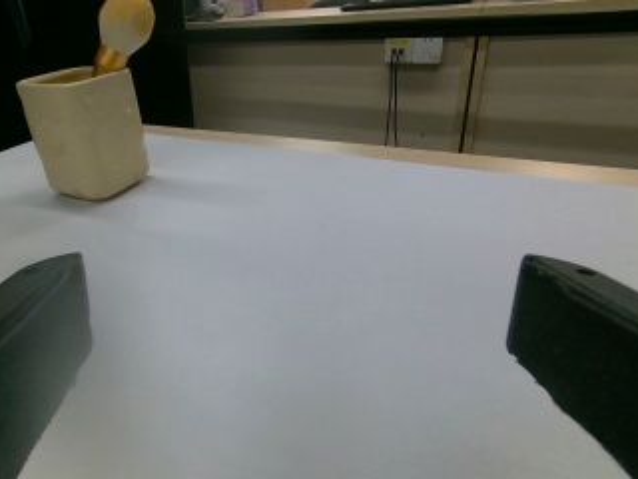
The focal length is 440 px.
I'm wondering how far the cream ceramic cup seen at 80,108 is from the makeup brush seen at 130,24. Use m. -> Measured in 3D, the distance from the makeup brush seen at 130,24 to the cream ceramic cup seen at 80,108 is 0.08 m.
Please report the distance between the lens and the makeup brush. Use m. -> From the lens, the makeup brush is about 0.37 m away.
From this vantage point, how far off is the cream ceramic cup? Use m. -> In this image, the depth of the cream ceramic cup is roughly 0.36 m.
